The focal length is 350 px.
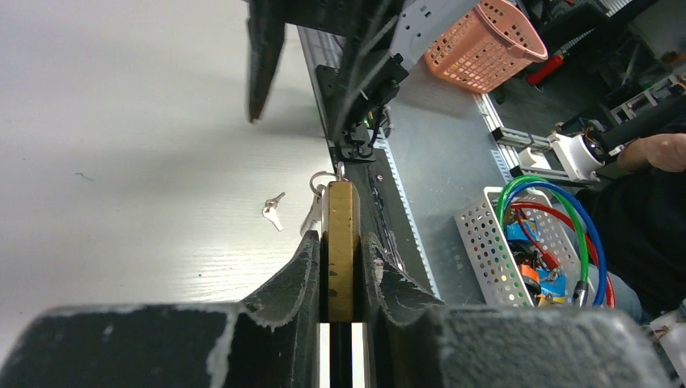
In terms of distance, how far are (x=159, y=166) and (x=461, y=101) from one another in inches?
28.42

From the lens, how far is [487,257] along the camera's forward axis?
569mm

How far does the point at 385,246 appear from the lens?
514 mm

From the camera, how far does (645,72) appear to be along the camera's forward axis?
493.0 centimetres

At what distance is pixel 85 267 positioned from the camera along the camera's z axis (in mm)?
316

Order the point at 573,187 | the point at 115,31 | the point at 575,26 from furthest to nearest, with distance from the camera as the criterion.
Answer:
1. the point at 575,26
2. the point at 573,187
3. the point at 115,31

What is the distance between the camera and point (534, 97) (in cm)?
390.4

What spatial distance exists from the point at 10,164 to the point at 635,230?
1.213m

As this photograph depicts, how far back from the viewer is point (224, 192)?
42.3 centimetres

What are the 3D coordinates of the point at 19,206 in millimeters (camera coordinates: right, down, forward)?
(-295, 10, 310)

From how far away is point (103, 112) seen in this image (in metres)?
0.388

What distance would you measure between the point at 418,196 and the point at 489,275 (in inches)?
6.78

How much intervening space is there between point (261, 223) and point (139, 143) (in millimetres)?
165

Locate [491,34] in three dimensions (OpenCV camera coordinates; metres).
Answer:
(0.298, -0.335, 0.722)

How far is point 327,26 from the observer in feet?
0.666

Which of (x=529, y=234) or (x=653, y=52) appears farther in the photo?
(x=653, y=52)

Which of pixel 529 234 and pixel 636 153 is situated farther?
pixel 636 153

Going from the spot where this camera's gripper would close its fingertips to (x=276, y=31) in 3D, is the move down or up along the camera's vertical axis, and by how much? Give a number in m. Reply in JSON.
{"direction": "up", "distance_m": 0.095}

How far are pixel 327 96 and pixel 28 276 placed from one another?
1.458ft

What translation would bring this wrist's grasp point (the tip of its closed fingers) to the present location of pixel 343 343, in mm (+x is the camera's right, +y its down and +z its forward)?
(0, 30, -36)

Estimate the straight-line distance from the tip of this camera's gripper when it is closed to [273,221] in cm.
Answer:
30.4

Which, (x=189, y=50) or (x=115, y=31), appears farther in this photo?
(x=189, y=50)

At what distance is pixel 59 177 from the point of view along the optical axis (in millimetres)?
337

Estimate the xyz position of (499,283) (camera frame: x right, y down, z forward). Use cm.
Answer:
(23.9, 13.9, 55.0)

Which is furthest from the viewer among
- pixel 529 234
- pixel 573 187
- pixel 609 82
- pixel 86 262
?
pixel 609 82

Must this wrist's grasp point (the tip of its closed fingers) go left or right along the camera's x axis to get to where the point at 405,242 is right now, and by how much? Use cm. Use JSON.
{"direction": "right", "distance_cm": 9.1}

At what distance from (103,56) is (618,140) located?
1172 mm
